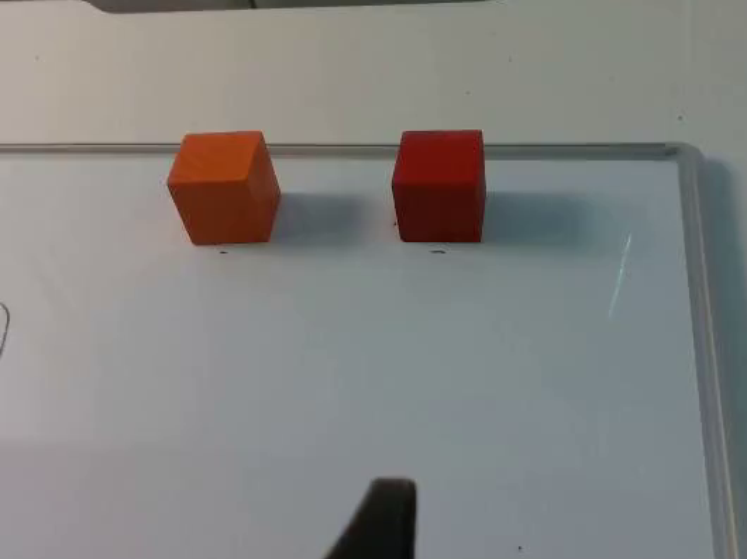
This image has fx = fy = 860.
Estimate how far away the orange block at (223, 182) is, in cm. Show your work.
Real span ~ 6.8 cm
Endpoints: (221, 132), (226, 242)
Apparent span = sqrt((226 - 221)**2 + (242 - 132)**2) = 110 px
Depth = focal length * real span / apparent span = 860 * 6.8 / 110 = 53.2 cm
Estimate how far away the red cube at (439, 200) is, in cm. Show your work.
Real span ~ 6.6 cm
Endpoints: (439, 131), (439, 241)
Apparent span = 241 - 131 = 110 px
Depth = focal length * real span / apparent span = 860 * 6.6 / 110 = 51.6 cm
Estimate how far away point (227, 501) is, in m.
0.426
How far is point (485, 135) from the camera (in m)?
0.606
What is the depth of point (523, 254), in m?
0.518
